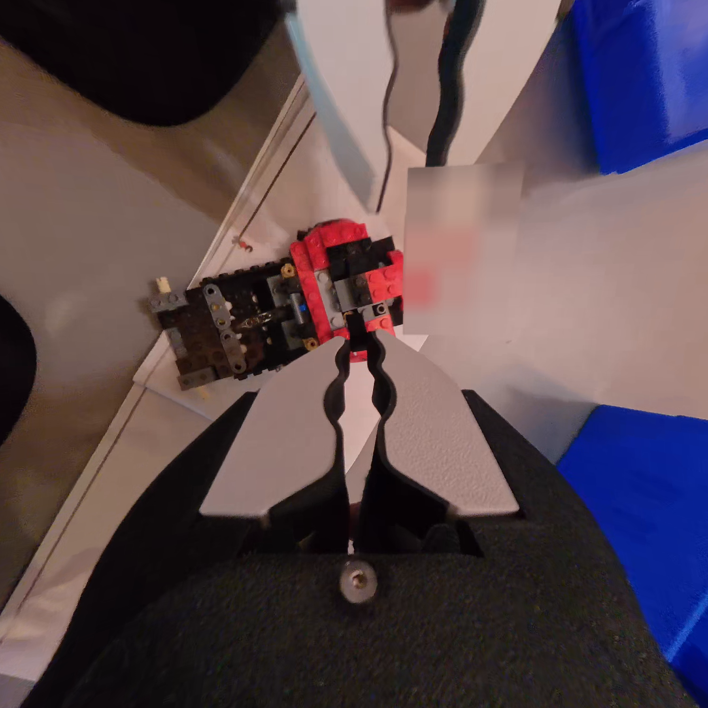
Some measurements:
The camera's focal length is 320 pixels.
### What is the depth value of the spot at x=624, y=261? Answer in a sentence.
The range from the camera to the spot at x=624, y=261 is 21.3 cm.

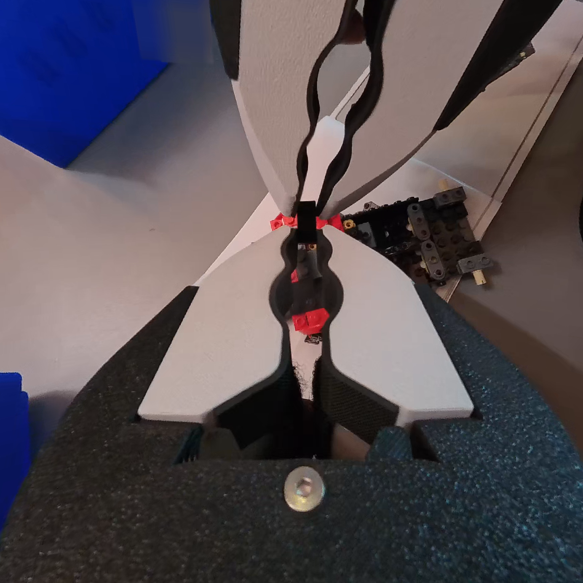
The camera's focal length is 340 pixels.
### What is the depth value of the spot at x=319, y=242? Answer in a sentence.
The range from the camera to the spot at x=319, y=242 is 11.7 cm.

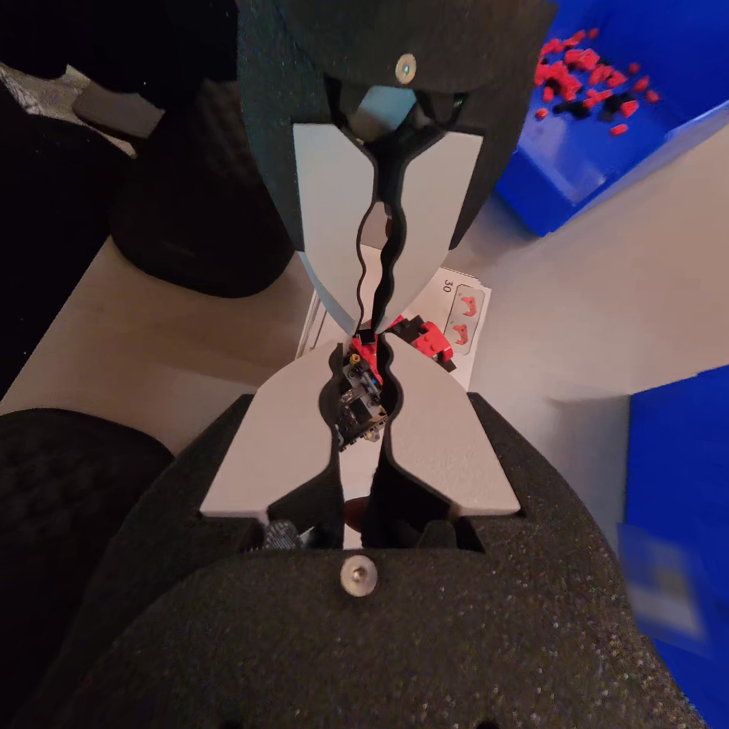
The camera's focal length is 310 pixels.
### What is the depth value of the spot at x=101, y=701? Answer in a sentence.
The range from the camera to the spot at x=101, y=701 is 3.8 cm.

